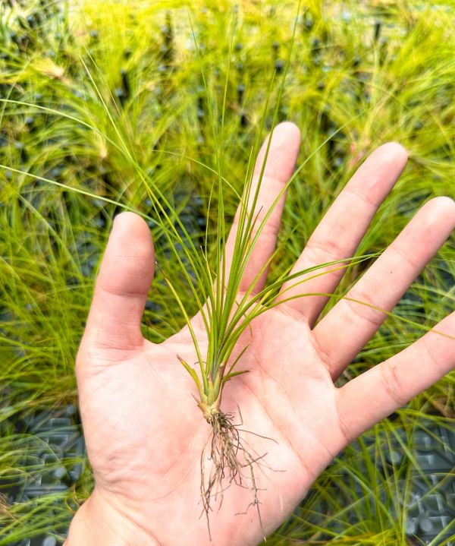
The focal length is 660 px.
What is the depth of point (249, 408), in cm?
28.6
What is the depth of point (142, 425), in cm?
26.0
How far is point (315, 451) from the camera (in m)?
0.28
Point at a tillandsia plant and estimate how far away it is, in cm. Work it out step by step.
Position in the image: (238, 306)
Opposite edges: (208, 526), (295, 21)
Size in the image = √((295 - 208)² + (526 - 21)²) = 512 px
True size ≈ 21.0 cm
Depth = focal length · true size / size in the image = 660 · 21.0 / 512 = 27.1 cm
